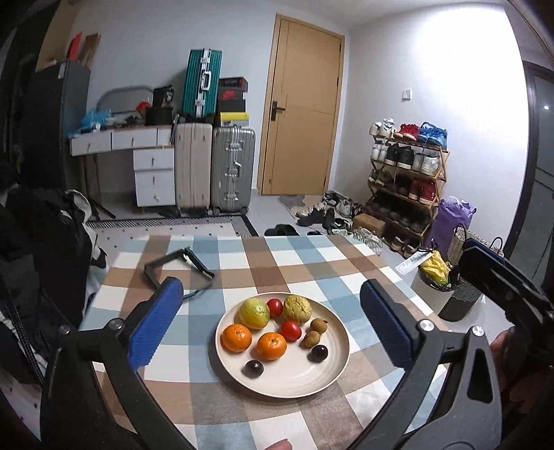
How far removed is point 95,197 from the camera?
5.811ft

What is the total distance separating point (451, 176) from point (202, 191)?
6.835ft

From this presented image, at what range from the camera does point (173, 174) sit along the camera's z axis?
162.4 cm

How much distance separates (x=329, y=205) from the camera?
223.5cm

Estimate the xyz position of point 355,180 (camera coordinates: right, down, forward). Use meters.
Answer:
(1.000, -0.448, 2.386)

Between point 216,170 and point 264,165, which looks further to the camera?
point 264,165

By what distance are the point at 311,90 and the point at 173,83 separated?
159.0 cm

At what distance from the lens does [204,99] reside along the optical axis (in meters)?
1.500

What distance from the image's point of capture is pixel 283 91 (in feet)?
7.036

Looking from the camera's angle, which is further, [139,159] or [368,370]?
[139,159]

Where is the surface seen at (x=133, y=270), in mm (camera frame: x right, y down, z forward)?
(-311, 118, 397)

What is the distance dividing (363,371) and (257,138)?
7.663ft

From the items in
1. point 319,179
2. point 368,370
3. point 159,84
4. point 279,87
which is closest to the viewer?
point 368,370

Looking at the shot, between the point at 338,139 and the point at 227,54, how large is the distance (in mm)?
1758

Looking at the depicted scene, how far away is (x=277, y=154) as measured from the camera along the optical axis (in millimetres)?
2422

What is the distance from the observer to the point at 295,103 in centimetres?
224.5

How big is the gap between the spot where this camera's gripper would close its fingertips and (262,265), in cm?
36.7

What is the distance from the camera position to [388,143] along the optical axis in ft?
5.076

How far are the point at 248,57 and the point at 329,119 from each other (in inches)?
50.22

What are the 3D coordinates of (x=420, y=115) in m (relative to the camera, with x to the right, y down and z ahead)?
(1.364, -0.932, 1.429)

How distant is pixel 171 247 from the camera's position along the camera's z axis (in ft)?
1.657

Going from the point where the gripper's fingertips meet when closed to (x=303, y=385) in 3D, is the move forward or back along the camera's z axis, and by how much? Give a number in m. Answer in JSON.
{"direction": "forward", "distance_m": 0.088}

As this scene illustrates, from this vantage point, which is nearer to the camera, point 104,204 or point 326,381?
point 326,381

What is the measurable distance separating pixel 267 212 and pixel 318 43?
2.258 meters

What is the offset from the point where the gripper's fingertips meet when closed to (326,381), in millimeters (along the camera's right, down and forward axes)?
(73, 184, 84)

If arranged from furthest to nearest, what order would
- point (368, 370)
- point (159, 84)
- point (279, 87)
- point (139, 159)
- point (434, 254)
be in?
1. point (279, 87)
2. point (159, 84)
3. point (139, 159)
4. point (434, 254)
5. point (368, 370)

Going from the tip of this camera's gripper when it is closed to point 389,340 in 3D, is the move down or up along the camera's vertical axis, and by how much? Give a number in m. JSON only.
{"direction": "down", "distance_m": 0.018}
